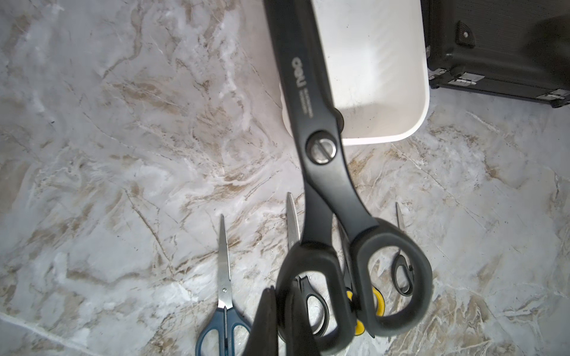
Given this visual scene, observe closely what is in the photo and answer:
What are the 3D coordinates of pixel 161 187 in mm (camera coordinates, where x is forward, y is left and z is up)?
(225, 136, -3)

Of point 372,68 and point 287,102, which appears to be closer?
point 287,102

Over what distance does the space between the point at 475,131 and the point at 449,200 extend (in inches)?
4.32

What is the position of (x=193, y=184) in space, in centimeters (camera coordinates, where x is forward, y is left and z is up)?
(23.2, 10.3, -0.1)

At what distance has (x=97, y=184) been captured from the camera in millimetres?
215

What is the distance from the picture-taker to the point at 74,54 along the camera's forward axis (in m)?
0.216

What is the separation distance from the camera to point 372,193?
0.270 m

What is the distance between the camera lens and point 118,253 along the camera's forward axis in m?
0.215

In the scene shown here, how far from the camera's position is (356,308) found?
3.54 inches

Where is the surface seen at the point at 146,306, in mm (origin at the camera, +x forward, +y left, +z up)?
(218, 148, -125)

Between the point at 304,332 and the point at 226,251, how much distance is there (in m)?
0.184

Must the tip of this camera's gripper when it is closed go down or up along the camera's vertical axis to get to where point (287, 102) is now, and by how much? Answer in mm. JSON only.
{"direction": "up", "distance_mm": 76}

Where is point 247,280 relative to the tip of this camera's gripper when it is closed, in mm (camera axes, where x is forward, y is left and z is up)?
(142, 41, -57)

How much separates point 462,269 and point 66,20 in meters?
0.574

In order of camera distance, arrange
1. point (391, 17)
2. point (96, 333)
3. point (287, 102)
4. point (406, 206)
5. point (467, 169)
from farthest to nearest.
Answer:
1. point (467, 169)
2. point (406, 206)
3. point (391, 17)
4. point (96, 333)
5. point (287, 102)

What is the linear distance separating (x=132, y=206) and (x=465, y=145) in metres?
0.452

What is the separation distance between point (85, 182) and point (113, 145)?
47 millimetres

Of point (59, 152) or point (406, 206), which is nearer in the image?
point (59, 152)

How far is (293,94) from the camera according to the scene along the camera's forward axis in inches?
2.57

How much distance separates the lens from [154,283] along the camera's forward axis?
0.221 metres

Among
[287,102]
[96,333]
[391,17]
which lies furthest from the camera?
[391,17]

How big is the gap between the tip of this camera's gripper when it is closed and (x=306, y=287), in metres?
0.166

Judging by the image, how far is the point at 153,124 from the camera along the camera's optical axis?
0.227 meters

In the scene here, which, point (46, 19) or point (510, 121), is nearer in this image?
point (46, 19)

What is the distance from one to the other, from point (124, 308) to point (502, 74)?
1.688ft

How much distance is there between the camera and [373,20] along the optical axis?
0.848 ft

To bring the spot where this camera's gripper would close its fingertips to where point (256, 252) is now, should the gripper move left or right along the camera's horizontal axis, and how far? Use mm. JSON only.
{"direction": "left", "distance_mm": 30}
